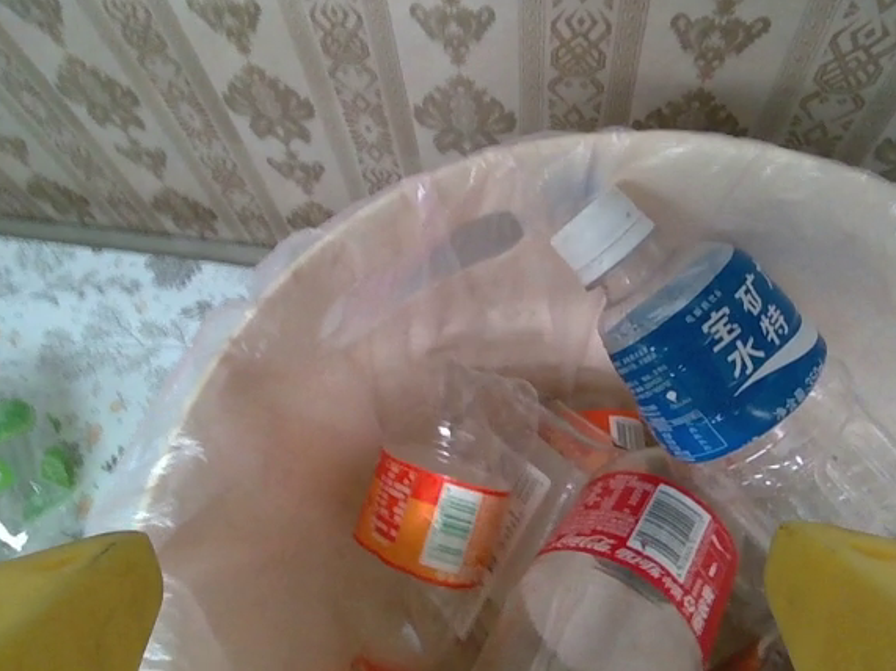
Operator: If a spotlight crossed the photo starting at the right edge, would it light the white cap at <609, 228> before or after lighting the centre?
1. before 2. after
Robot: 1.
Operator: If you stood where the camera is, facing the same way, which way, left or right, would you turn your head to look straight at the white cap at <609, 228>?
1. left 2. right
Robot: 2.
Operator: If your eyes travel up the frame, which of the white cap at <609, 228> or the blue-labelled bottle at <738, 386> is the final one they meet?
1. the blue-labelled bottle 2. the white cap
Robot: 2.
